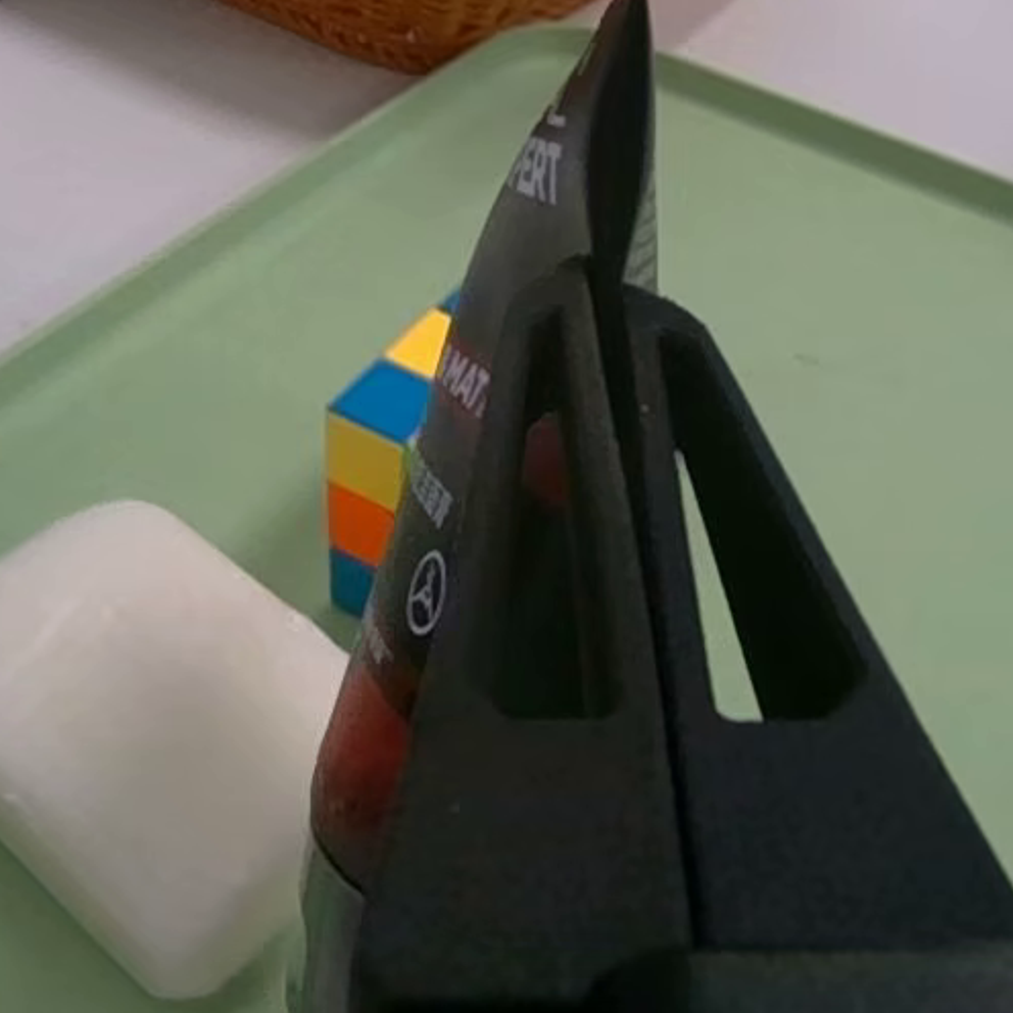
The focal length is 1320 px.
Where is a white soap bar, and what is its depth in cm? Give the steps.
Location: (115, 683)
Edge pixels: (17, 853), (280, 602)
Size in the image = sqrt((280 - 17)**2 + (853 - 602)**2) = 364 px
Physical size ~ 6.0 cm
Distance = focal length * physical size / size in the image = 1320 * 6.0 / 364 = 21.8 cm
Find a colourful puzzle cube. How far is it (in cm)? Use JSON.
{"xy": [378, 411], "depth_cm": 24.4}
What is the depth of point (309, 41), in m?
0.473
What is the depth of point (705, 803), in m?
0.071
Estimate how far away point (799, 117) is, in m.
0.437
